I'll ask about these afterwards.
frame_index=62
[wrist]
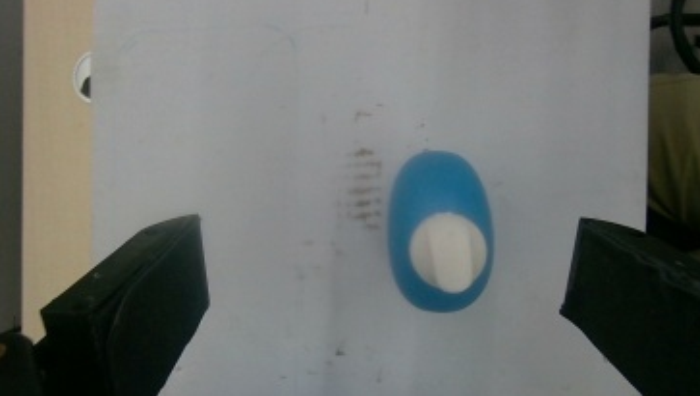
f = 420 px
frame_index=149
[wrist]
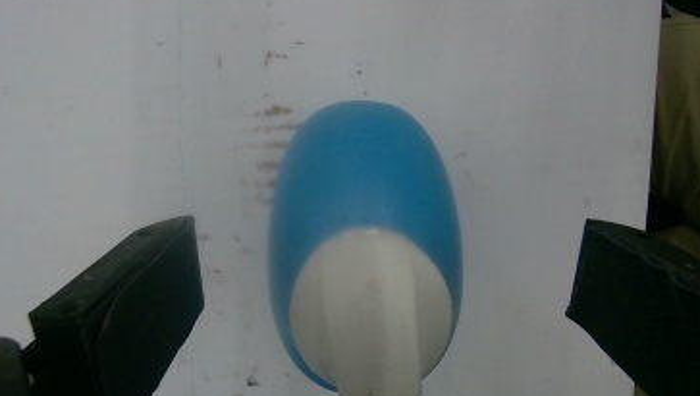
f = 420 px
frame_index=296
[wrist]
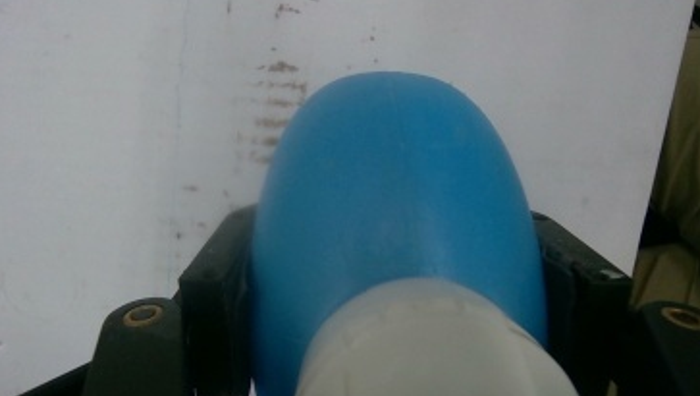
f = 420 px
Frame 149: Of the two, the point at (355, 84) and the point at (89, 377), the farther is the point at (355, 84).
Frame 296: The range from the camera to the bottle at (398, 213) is 3.1in.
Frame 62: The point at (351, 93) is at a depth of 14.8in.
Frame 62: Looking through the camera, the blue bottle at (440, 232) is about 7.2in away.
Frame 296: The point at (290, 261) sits 3.1in from the camera.
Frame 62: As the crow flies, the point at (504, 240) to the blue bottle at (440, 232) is 8.0in.
